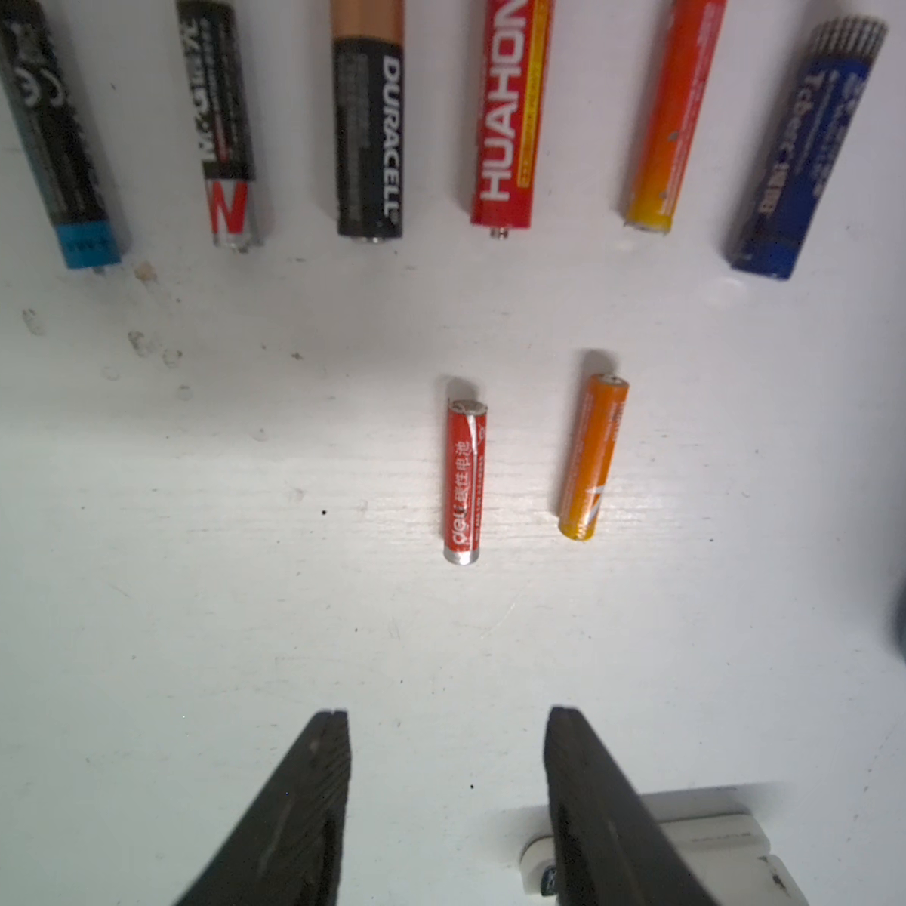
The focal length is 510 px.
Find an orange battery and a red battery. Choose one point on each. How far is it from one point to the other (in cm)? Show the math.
Orange battery: pixel (592, 457), depth ≈ 13.3 cm
Red battery: pixel (465, 480), depth ≈ 13.1 cm
Difference across the image ≈ 3.4 cm
Depth difference = 13.3 - 13.1 = 0.2 cm
Total distance = √(difference across the image² + depth difference²) = √(3.4² + 0.2²) = 3.4 cm
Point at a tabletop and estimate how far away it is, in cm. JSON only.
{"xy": [50, 587], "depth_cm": 13.7}
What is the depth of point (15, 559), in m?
0.13
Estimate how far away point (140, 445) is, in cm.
12.6
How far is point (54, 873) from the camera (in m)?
0.18
